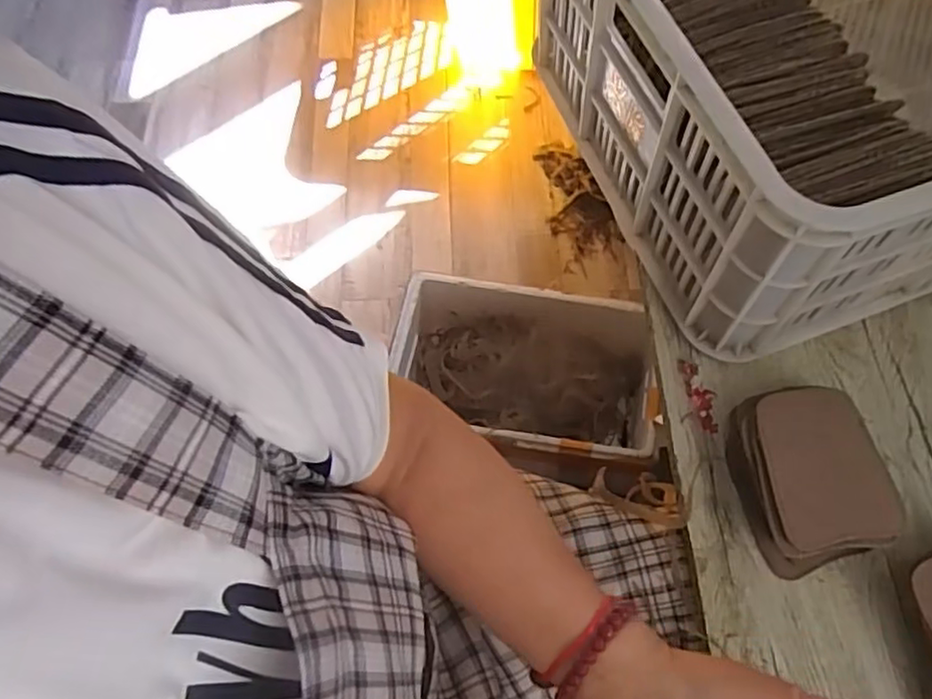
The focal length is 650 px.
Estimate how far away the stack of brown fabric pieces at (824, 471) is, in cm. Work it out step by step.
Edges: (772, 390), (834, 560)
Physical span: about 13.8 cm
Span in the image = sqrt((834 - 772)^2 + (560 - 390)^2) = 181 px
Depth = focal length * physical span / span in the image = 650 * 13.8 / 181 = 49.6 cm
